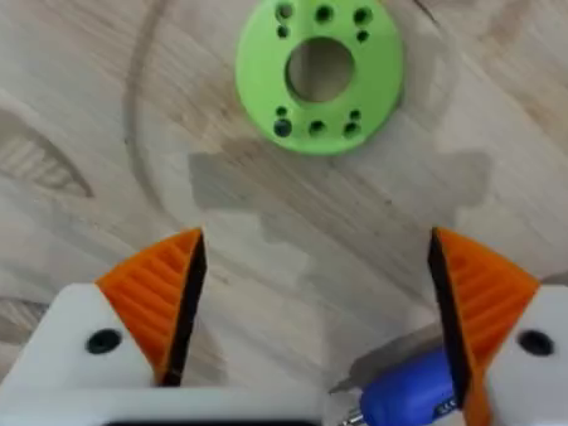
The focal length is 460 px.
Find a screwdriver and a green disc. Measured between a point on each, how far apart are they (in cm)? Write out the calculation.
Screwdriver: at (408, 397), depth ≈ 32.6 cm
Green disc: at (316, 127), depth ≈ 25.7 cm
Gap across the image ≈ 18.9 cm
Depth gap = 32.6 - 25.7 = 6.9 cm
Total distance = √(gap across the image² + depth gap²) = √(18.9² + 6.9²) = 20.1 cm
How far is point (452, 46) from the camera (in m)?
0.252
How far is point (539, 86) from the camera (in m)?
0.264
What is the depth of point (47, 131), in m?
0.270
